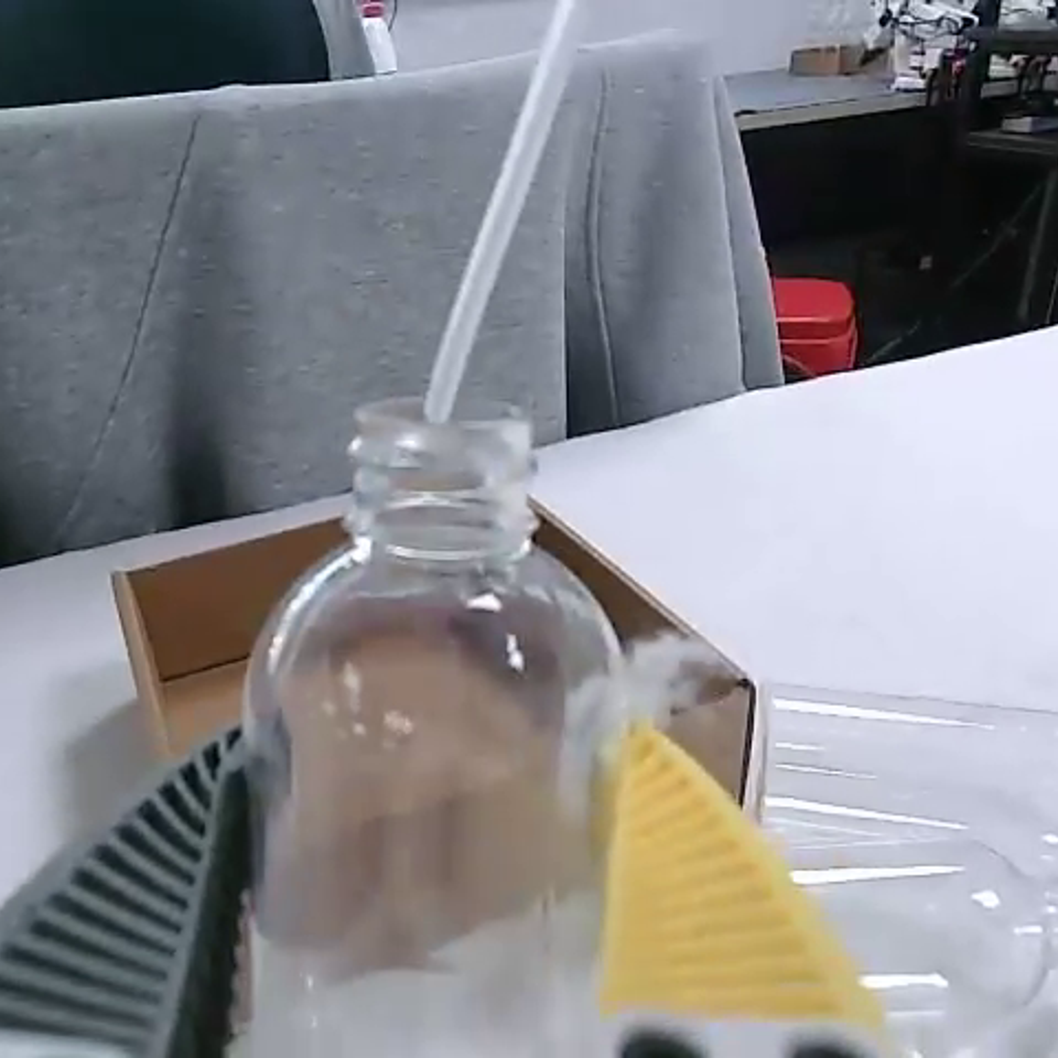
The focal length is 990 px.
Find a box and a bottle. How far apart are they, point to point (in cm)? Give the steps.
Box: pixel (195, 611), depth ~ 37.1 cm
Bottle: pixel (435, 671), depth ~ 10.3 cm
Gap across the image ~ 7.9 cm
Depth gap = 37.1 - 10.3 = 26.8 cm
Total distance = sqrt(gap across the image**2 + depth gap**2) = sqrt(7.9**2 + 26.8**2) = 27.9 cm
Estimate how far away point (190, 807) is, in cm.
10.5
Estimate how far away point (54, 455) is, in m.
0.476
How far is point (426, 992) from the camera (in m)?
0.111
